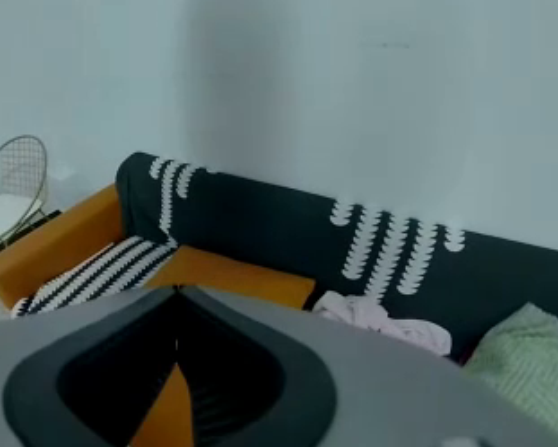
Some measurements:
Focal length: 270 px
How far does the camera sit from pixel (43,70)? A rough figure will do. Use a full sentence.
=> Pixel (43,70) sits 81 centimeters from the camera.
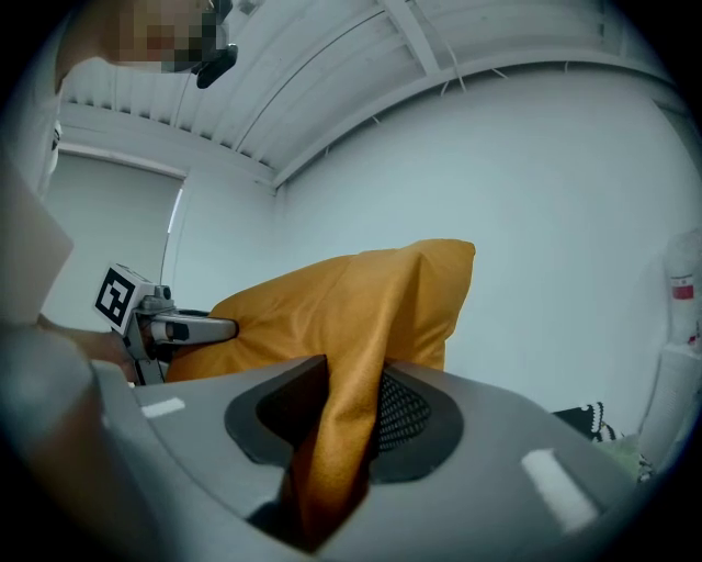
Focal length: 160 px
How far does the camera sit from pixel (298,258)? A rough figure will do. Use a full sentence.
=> Pixel (298,258) sits 153 centimeters from the camera.
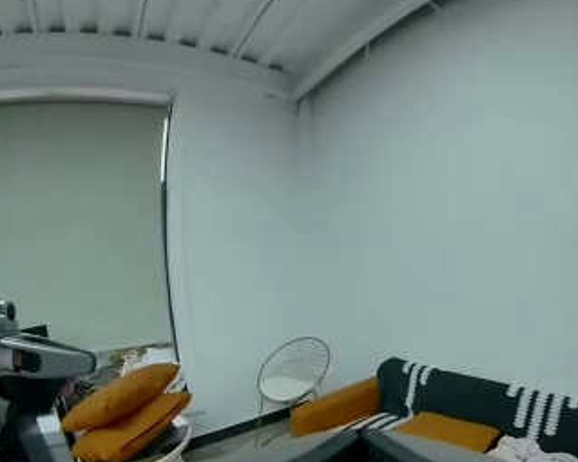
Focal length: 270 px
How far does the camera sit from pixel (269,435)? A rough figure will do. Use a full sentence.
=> Pixel (269,435) sits 178 centimeters from the camera.
